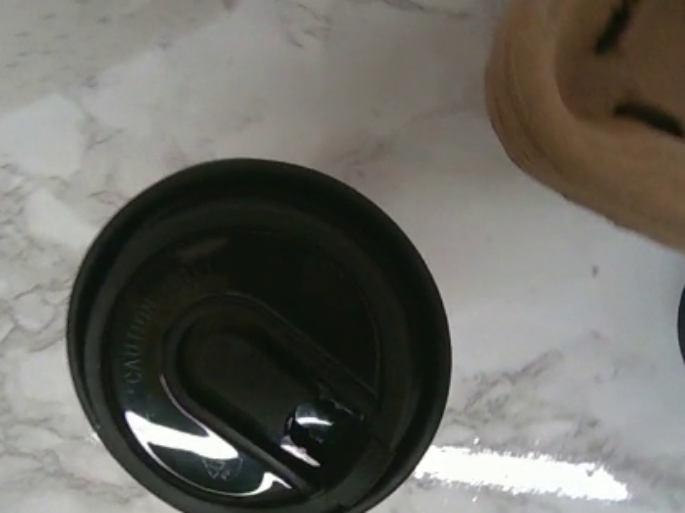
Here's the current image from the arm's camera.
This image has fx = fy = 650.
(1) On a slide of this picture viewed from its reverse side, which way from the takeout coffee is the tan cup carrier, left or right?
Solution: left
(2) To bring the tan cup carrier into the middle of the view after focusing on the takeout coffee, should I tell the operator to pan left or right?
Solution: right
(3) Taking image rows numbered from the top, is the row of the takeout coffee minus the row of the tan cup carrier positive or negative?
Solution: positive
